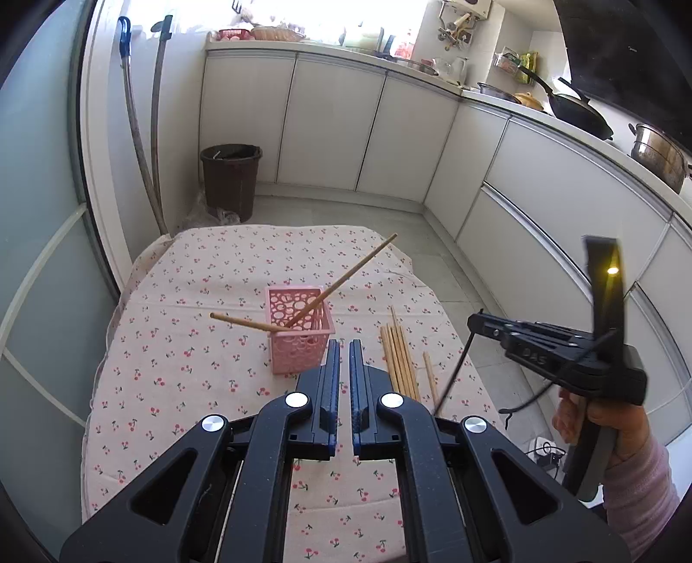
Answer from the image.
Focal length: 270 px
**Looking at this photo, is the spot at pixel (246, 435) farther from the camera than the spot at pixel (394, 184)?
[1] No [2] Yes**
1

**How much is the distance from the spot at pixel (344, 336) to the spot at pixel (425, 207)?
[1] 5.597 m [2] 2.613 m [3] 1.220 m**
3

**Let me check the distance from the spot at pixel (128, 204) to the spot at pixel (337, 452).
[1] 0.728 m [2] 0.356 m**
1

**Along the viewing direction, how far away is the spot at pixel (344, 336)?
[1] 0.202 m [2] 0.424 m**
2

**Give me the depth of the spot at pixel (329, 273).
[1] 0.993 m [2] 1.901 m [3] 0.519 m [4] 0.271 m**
3

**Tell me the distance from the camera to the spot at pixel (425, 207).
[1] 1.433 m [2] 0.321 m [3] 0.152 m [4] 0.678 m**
1

